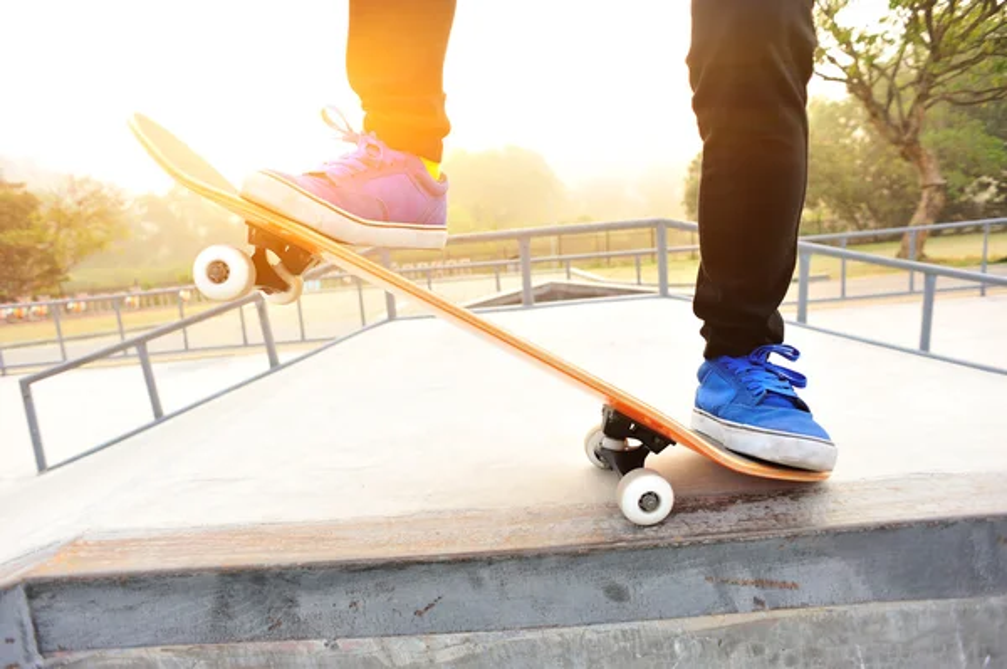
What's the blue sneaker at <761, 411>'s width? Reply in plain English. Roughly 4.3 in.
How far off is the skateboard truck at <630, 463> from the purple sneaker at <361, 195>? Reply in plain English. It's about 15.7 in.
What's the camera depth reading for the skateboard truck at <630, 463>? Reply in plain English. Depth: 26.3 in.
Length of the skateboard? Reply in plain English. Approximately 30.4 in.
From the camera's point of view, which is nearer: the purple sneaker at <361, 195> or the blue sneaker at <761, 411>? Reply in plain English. The blue sneaker is nearer.
